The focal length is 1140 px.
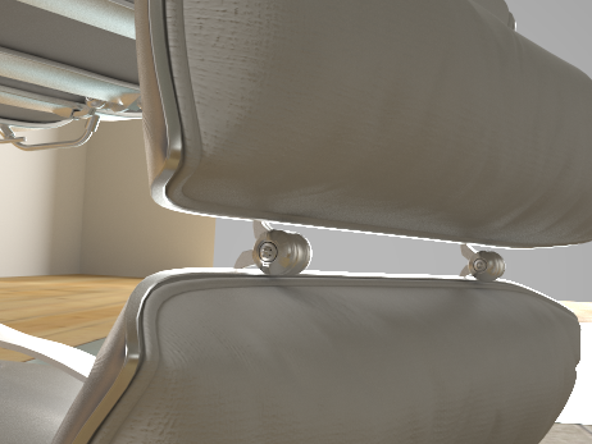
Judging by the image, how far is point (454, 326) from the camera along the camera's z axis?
622 mm

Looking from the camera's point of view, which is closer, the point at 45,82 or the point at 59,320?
the point at 45,82

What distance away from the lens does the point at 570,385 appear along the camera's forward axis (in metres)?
0.79

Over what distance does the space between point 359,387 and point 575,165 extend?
0.85 feet

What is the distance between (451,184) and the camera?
533mm

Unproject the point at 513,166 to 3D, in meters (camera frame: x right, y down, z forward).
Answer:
(0.11, -0.03, 0.59)

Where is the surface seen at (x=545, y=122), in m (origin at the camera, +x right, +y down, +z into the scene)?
(0.13, -0.05, 0.61)

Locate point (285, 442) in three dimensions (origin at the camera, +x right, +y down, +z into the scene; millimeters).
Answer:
(-4, 82, 422)

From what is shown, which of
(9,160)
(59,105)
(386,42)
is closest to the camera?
(386,42)

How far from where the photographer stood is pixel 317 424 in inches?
17.4

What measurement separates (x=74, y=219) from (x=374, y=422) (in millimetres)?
5787

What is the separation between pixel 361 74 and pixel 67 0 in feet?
1.04

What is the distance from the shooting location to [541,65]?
0.63m

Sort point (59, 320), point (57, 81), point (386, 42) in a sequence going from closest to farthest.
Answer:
1. point (386, 42)
2. point (57, 81)
3. point (59, 320)

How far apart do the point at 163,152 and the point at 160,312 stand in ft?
0.22

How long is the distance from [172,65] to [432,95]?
0.43ft

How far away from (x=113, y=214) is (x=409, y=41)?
5.94 m

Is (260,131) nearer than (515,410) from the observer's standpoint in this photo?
Yes

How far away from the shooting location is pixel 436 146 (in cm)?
48

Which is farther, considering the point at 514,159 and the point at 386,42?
the point at 514,159

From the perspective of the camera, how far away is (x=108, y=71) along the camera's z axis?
0.84m

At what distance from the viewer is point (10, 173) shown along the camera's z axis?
4.98 meters

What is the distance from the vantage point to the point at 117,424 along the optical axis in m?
0.37
